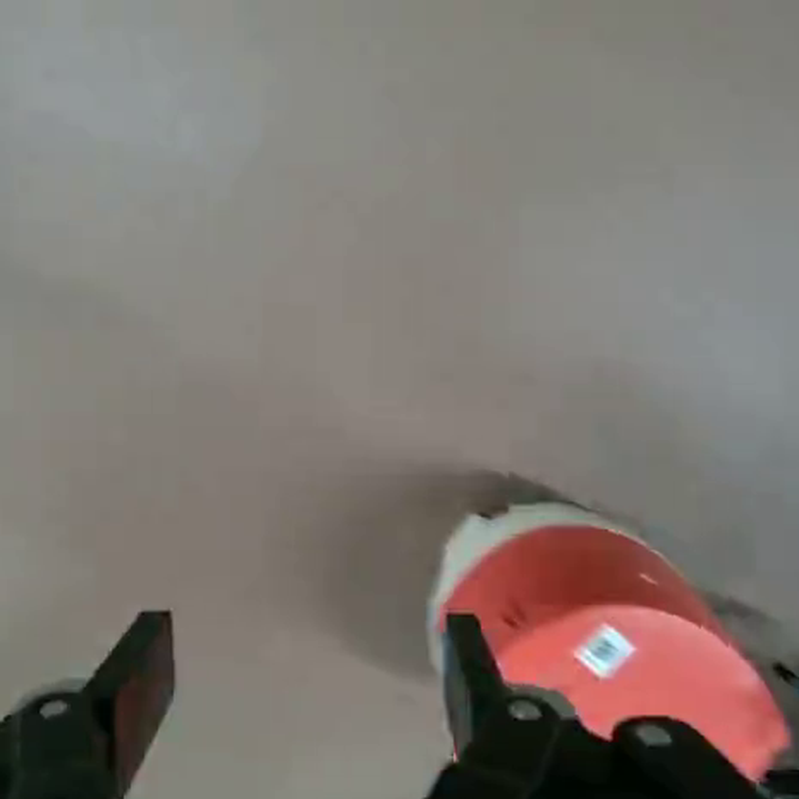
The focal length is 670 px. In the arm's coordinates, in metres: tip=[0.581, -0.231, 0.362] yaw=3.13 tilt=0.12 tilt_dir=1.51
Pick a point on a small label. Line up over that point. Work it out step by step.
Small label: at (609, 648)
Going straight down, the gripper lands at: (346, 369)
Error right in the picture ≈ 0.148 m
Error up in the picture ≈ -0.126 m
Picture right, in the arm's axes = (cos(yaw), sin(yaw)) = (cos(3.13), sin(3.13)) = (-1.000, 0.012)
Picture up, in the arm's axes = (-sin(yaw), cos(yaw)) = (-0.012, -1.000)
Move = error right * picture right + error up * picture up = 0.148 * (-1.000, 0.012) + (-0.126) * (-0.012, -1.000) = (-0.146, 0.128) m
Target = tip + move = (0.581, -0.231) + (-0.146, 0.128) = (0.435, -0.103) m
Length of the move = sqrt((-0.146)^2 + 0.128^2) = 0.194 m
Lined up already (within 0.02 m)? 0.194 >= 0.02, so no
